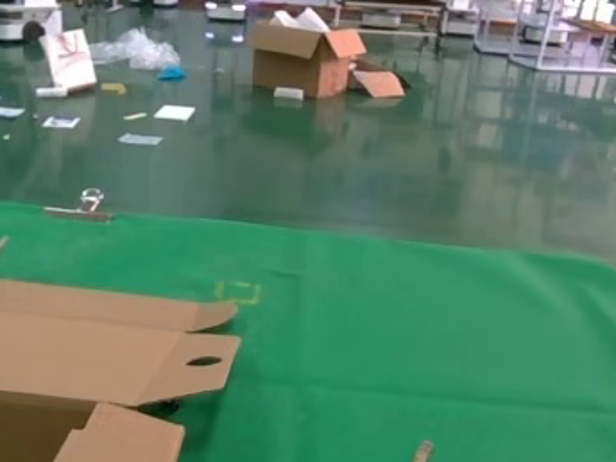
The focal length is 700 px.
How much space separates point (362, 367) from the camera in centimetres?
53.6

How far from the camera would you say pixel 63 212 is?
744mm

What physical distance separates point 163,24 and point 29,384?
537.7 cm

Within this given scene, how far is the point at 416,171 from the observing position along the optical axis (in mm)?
3213

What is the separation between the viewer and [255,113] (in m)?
3.757

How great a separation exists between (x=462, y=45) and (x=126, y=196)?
3.551m

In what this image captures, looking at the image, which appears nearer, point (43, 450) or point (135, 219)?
point (43, 450)

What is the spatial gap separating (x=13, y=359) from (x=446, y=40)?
215.75 inches

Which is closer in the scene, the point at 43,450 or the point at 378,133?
the point at 43,450

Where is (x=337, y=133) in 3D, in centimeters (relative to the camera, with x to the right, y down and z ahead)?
(14.6, -49.8, 360.5)

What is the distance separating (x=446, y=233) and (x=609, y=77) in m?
2.923

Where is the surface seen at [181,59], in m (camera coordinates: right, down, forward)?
(-0.834, -1.128, 4.579)

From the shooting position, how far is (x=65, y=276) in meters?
0.624

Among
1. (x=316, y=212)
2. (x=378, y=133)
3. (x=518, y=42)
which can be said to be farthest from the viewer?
(x=518, y=42)

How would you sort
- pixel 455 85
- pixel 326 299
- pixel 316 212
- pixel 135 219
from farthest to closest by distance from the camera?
pixel 455 85 → pixel 316 212 → pixel 135 219 → pixel 326 299

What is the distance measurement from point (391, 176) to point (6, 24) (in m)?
2.979

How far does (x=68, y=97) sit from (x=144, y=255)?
3.338 meters

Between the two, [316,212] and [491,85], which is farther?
[491,85]

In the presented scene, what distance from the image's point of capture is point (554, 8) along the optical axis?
5.057 meters

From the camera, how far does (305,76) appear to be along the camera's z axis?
4.058m

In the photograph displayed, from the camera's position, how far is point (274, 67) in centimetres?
411.6

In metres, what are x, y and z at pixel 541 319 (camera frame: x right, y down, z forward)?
(0.201, 0.077, 0.623)

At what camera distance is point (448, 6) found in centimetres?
543.1
